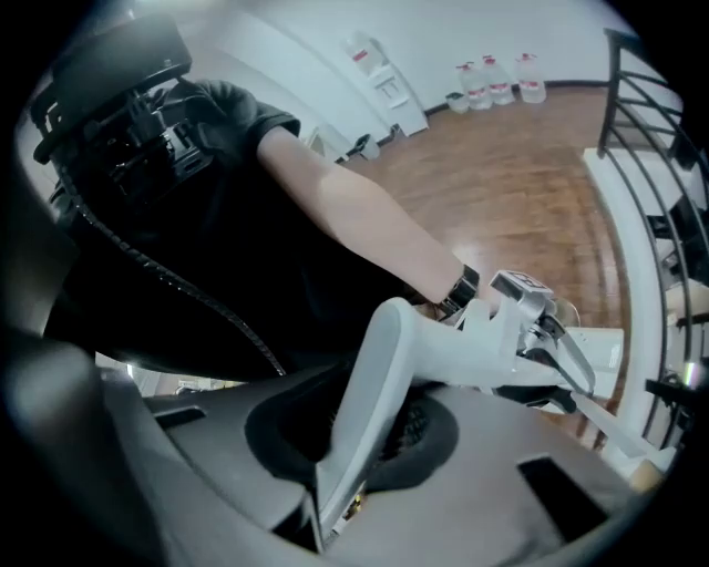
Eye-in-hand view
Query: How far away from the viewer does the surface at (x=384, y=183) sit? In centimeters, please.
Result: 169.3 centimeters.
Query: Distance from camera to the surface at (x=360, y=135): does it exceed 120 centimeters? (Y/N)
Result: Y
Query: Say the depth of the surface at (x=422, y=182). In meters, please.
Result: Around 1.367 meters.
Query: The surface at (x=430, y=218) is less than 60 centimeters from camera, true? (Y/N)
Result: N
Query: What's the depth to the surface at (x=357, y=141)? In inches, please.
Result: Around 73.7 inches.
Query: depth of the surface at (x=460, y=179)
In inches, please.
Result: Its depth is about 44.2 inches.
